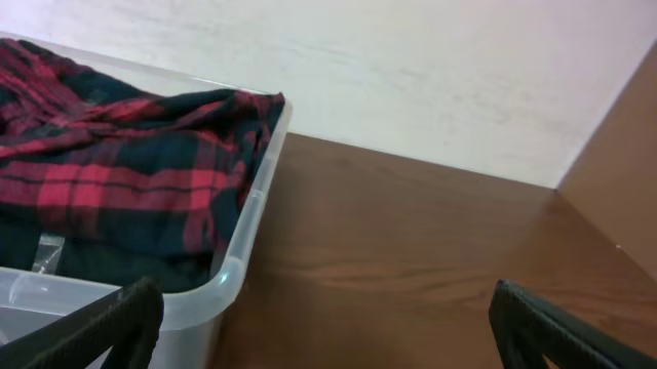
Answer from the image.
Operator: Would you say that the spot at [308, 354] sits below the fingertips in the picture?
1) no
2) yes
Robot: 2)
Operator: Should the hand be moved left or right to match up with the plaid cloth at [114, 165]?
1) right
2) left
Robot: 2)
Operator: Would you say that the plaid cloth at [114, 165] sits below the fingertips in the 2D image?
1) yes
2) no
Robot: 2)
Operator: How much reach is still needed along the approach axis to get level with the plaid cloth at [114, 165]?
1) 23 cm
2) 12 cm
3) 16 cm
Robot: 2)
